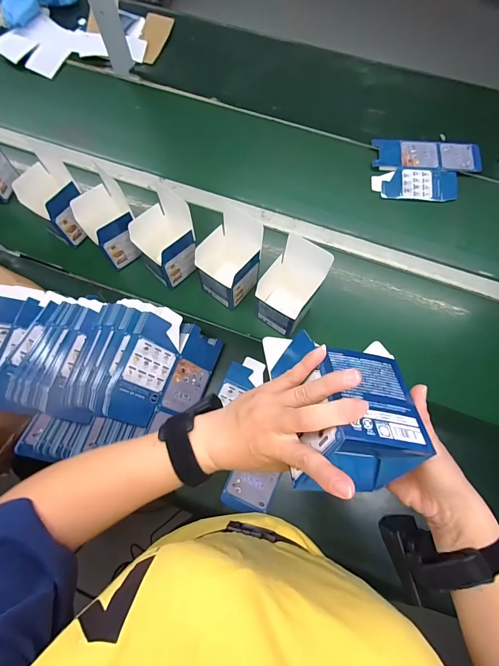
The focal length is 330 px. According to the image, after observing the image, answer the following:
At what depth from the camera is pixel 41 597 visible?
21.6 centimetres

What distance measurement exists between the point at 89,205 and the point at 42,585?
1.867 ft

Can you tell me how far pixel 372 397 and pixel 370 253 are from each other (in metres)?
0.496

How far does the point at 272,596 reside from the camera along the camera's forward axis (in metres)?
0.215

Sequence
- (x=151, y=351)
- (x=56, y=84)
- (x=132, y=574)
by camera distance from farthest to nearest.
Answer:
(x=56, y=84) > (x=151, y=351) > (x=132, y=574)

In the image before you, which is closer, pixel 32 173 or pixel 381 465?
pixel 381 465

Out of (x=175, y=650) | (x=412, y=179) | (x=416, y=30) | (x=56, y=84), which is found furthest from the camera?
(x=416, y=30)

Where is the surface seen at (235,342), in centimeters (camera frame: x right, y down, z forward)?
(-2.6, 1.9, 61.7)

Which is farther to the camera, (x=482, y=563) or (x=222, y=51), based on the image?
(x=222, y=51)

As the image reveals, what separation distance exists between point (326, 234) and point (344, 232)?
0.044 m

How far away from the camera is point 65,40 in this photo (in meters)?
0.833

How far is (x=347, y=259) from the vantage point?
68.7 centimetres

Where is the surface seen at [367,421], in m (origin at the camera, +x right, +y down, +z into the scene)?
(0.086, 0.065, 0.240)

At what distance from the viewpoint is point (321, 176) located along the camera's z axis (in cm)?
74.8

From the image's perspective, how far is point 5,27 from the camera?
2.740 feet

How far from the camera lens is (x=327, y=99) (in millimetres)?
843

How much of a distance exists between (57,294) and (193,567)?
1.461 feet

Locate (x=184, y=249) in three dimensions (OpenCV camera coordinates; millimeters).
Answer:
(-117, -150, 590)

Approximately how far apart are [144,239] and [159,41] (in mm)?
624

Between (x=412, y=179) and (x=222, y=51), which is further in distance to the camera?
(x=222, y=51)

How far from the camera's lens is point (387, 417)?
0.816ft

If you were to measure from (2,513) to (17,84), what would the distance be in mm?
997

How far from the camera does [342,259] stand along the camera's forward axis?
68.8 centimetres
